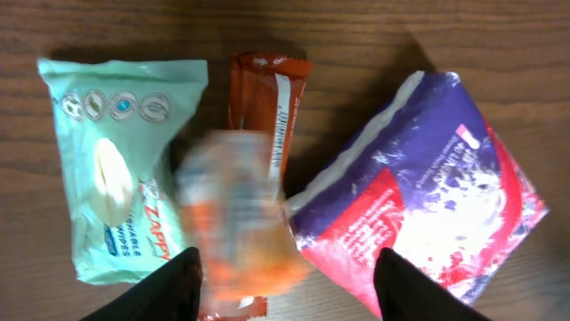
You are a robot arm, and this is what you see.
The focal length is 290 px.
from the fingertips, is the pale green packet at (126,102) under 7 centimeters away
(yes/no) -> No.
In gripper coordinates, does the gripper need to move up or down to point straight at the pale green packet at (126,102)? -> It's up.
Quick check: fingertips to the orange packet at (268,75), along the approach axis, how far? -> Looks like 9.1 centimeters.
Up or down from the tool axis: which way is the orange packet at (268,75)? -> You'd move up.
